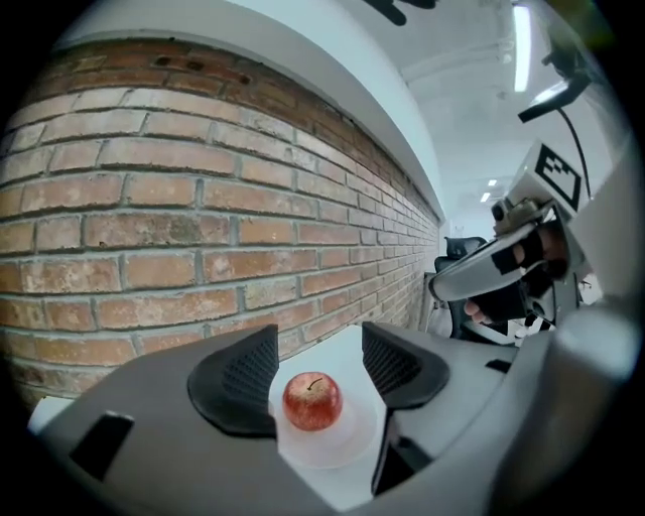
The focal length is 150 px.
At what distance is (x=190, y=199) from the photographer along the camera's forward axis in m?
0.18

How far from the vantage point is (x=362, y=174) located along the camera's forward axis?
0.49 meters

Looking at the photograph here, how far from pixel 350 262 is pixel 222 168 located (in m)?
0.38

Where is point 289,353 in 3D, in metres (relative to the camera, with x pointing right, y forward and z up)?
(-0.069, 0.298, -0.217)

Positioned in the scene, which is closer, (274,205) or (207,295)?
(207,295)

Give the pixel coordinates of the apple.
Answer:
[313,400]

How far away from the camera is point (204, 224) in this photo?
0.637 feet

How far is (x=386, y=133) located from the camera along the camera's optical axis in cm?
45.7

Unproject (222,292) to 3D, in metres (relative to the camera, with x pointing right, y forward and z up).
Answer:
(-0.158, 0.214, -0.060)

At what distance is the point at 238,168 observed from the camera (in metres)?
0.22

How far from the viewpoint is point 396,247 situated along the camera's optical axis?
0.70m

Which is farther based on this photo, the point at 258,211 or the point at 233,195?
the point at 258,211

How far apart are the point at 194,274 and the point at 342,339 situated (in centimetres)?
36.2

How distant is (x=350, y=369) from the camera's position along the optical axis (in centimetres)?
26.4

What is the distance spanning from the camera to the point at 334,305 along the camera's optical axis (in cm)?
39.2

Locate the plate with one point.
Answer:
(325,450)

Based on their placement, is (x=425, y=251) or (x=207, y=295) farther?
(x=425, y=251)

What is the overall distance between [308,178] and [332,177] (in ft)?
0.27

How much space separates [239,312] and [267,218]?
17.5 centimetres
